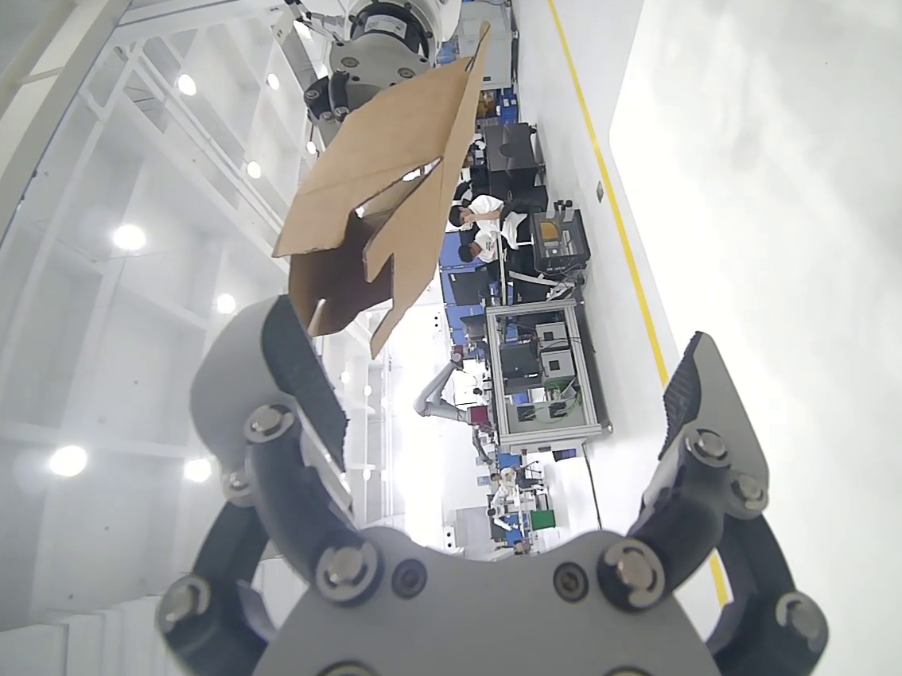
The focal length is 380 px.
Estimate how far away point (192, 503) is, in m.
4.942
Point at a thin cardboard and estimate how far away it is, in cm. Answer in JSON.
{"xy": [351, 261], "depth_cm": 20.7}
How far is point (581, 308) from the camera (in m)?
3.489
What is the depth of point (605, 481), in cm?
328.3
